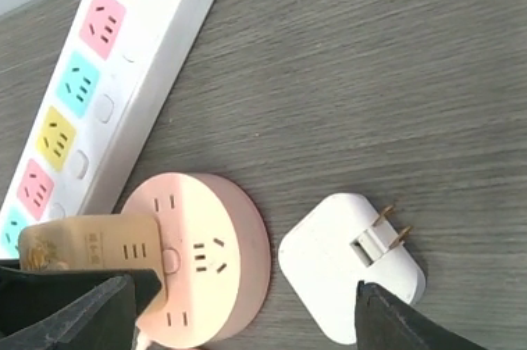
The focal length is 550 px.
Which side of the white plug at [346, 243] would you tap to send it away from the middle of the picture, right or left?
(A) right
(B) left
B

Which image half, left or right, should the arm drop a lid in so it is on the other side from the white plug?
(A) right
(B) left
B

